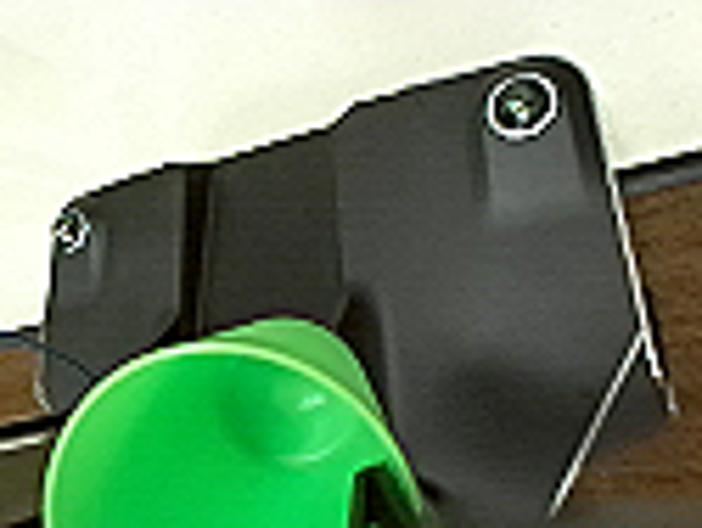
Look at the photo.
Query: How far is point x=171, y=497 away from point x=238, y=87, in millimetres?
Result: Straight line: 857 millimetres.
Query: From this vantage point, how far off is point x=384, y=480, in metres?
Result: The depth is 0.118 metres.
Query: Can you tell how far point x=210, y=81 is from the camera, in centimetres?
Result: I'd estimate 92.0 centimetres.
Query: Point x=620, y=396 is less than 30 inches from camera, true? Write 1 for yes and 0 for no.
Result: 1
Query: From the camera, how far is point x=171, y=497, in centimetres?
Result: About 14.8 centimetres.
